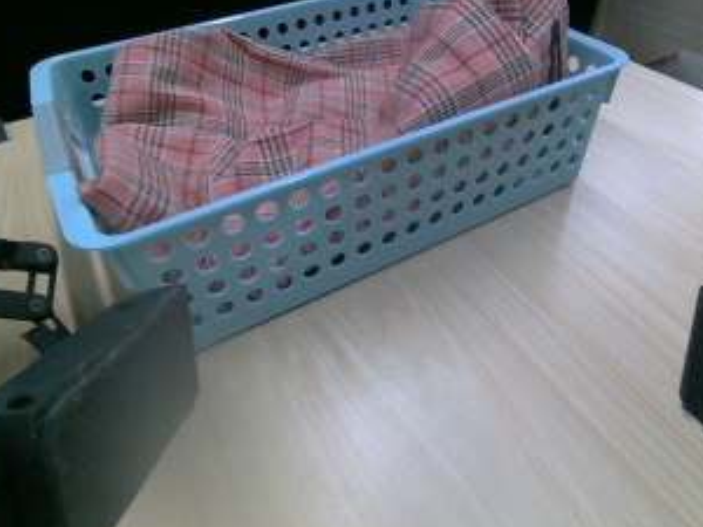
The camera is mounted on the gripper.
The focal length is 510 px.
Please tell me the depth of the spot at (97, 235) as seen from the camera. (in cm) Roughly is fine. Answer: Close to 19 cm.
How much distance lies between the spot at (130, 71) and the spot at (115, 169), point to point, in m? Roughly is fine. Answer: They're about 0.13 m apart.
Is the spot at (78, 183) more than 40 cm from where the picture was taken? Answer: No
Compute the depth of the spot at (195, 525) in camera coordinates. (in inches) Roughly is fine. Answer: The spot at (195, 525) sits about 8 in away.
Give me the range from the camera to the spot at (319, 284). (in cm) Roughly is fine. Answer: Looks like 26 cm.
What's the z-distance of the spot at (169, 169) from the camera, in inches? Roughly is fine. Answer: Looks like 11 in.
